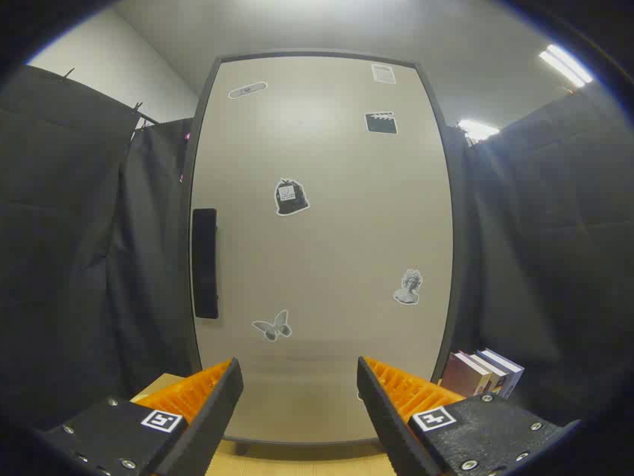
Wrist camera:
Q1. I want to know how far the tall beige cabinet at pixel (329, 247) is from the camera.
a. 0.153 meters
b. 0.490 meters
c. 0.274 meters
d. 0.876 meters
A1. c.

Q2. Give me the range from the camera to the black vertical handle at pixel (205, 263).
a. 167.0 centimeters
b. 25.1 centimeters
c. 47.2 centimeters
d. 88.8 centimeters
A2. b.

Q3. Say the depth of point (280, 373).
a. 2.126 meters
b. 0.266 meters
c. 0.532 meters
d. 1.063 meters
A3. b.

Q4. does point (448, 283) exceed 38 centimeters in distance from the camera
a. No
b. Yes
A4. a.

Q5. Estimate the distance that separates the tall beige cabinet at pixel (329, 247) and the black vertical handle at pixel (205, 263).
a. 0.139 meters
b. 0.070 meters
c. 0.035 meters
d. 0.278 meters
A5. a.

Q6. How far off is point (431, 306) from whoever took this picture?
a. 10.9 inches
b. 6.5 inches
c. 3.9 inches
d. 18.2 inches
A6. a.

